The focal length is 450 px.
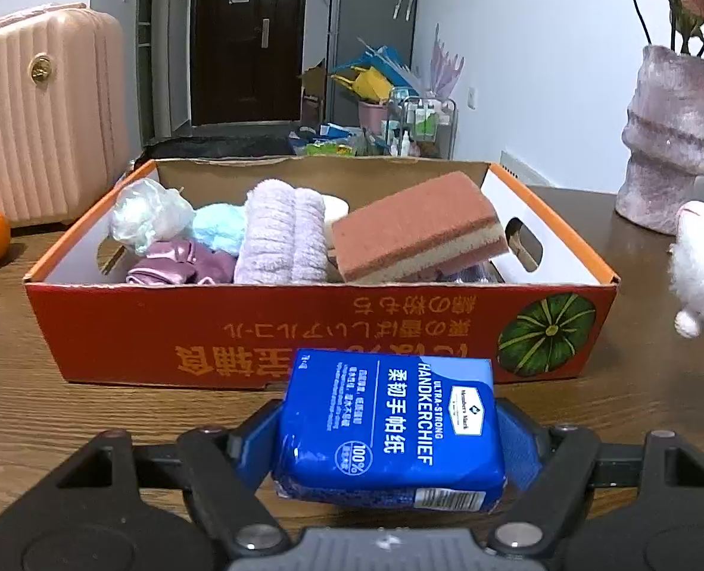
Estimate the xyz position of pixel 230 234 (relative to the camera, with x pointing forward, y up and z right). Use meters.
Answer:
(0.305, 0.036, -0.086)

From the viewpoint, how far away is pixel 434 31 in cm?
217.0

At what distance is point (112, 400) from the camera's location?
0.22 metres

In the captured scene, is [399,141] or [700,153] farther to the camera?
[399,141]

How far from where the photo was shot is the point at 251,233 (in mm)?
263

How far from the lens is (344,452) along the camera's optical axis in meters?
0.12

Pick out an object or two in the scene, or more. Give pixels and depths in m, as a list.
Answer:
- blue plastic handkerchief pack [391, 427]: 0.126 m
- orange cardboard box [322, 329]: 0.214 m

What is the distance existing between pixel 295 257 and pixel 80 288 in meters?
0.13

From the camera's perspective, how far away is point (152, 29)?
315.1 centimetres

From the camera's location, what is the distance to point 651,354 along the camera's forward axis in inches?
10.60

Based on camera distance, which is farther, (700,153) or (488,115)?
(488,115)

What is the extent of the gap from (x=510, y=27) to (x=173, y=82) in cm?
336.2

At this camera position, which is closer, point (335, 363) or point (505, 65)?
point (335, 363)

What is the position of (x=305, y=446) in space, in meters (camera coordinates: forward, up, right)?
(0.121, -0.046, -0.014)

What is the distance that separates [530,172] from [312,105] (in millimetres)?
3447

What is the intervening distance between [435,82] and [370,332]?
2.27 meters

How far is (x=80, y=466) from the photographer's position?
0.250 ft

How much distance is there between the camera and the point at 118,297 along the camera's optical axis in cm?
19.6
